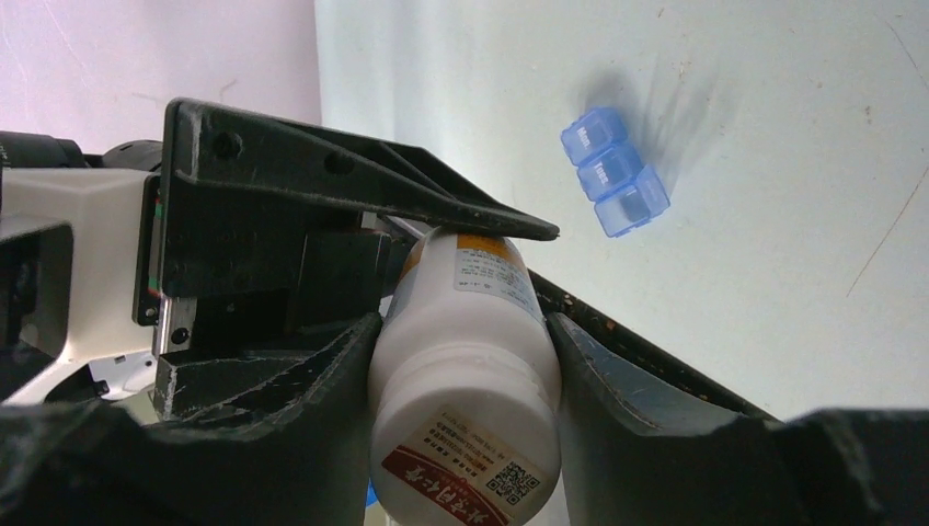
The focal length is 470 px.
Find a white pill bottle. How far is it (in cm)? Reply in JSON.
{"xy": [466, 375], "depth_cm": 9.4}
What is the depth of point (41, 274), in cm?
12.6
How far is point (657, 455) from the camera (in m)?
0.062
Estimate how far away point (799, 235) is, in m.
0.262
